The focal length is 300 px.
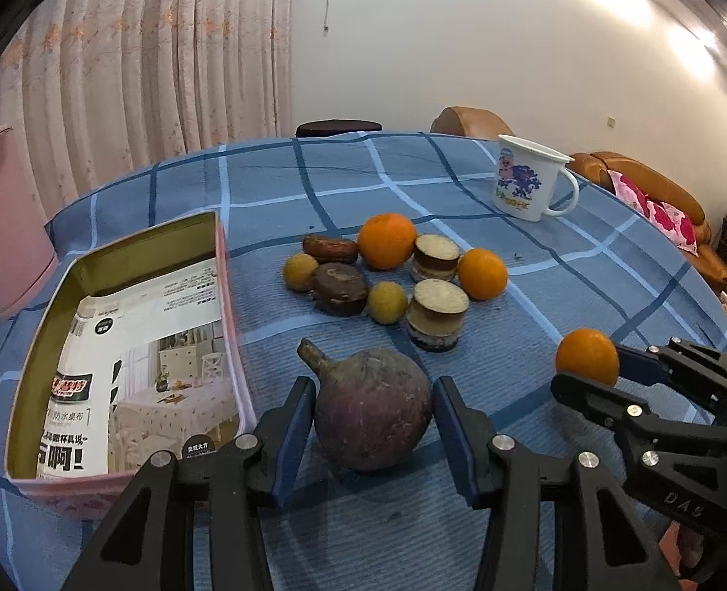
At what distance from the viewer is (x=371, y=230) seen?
21.6 centimetres

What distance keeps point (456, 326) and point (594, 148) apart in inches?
116.18

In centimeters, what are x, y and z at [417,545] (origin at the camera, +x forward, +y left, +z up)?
(8.8, -2.1, -10.0)

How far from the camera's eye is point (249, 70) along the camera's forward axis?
149.5cm

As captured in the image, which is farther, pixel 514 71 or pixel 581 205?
pixel 514 71

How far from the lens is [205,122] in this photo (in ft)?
4.001

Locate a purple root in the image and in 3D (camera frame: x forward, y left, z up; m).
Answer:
[371, 407], at (0.093, -0.002, -0.036)

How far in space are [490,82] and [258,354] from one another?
8.581ft

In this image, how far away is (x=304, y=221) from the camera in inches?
11.39

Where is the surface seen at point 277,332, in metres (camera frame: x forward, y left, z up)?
(0.179, 0.053, -0.023)

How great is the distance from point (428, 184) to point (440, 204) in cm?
6.4

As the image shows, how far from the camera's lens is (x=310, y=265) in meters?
0.200

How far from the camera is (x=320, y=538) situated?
0.297 feet

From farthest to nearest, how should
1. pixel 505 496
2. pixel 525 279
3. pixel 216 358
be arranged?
1. pixel 525 279
2. pixel 216 358
3. pixel 505 496

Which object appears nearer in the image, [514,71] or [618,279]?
[618,279]

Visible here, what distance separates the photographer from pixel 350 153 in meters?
0.387

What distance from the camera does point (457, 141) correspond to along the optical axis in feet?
1.430

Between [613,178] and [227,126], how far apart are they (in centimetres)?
269.3
